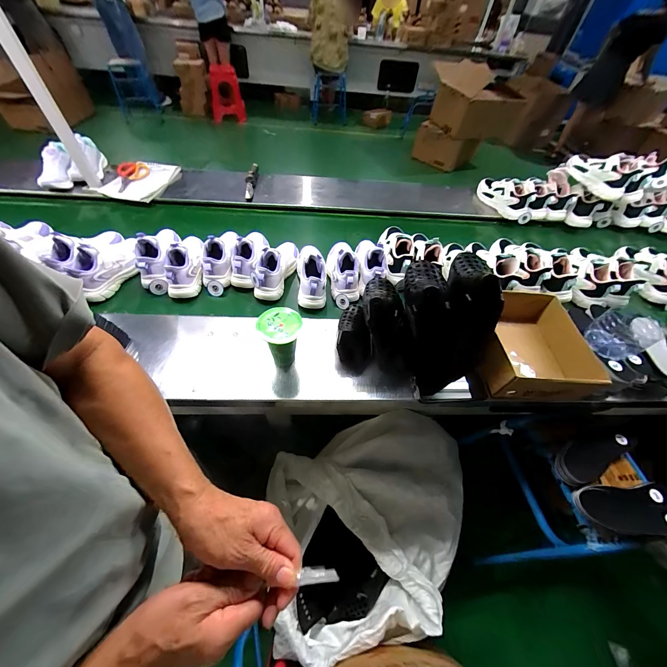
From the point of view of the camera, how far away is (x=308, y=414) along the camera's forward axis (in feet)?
3.782

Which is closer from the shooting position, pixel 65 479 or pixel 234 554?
pixel 65 479

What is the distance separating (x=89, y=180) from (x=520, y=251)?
1541 mm

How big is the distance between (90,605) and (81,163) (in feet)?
4.392

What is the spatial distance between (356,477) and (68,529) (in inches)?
33.57

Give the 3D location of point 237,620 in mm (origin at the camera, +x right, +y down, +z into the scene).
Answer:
(-87, 259, 253)

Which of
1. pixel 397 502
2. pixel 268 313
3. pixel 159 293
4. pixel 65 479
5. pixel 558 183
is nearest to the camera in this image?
pixel 65 479

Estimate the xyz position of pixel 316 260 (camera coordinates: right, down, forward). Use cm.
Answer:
(-4.6, -19.9, 76.3)

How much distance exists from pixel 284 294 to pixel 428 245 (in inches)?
18.36

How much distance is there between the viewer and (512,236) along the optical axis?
3.732 feet

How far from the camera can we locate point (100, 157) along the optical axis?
1.113 meters

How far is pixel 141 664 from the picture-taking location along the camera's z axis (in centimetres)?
22.4

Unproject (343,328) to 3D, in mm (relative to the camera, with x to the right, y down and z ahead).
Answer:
(21, -11, 626)

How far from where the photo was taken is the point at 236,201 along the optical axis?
1.098 meters

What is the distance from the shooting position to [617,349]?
0.631 metres

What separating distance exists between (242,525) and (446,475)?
0.839 metres

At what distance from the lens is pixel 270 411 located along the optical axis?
1.155 metres

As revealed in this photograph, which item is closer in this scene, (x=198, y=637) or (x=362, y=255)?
(x=198, y=637)

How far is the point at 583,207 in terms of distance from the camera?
3.543 feet

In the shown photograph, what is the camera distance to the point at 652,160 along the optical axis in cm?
103.3

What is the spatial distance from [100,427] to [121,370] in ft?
0.201

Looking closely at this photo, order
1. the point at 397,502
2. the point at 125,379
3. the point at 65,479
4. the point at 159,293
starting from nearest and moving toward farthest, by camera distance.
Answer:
1. the point at 65,479
2. the point at 125,379
3. the point at 159,293
4. the point at 397,502
